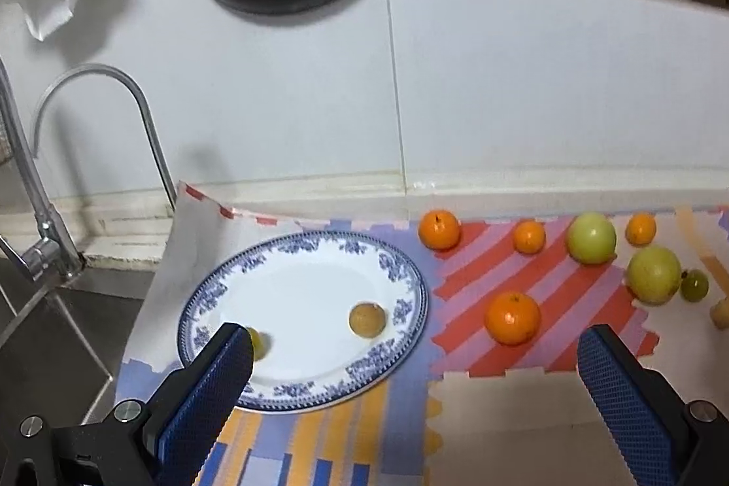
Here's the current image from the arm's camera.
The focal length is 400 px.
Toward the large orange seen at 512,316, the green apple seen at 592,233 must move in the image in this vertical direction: down.
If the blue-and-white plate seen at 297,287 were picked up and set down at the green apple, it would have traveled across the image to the right.
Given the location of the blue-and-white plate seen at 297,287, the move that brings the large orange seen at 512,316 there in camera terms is 18.0 cm left, 0.5 cm up and 8.4 cm forward.
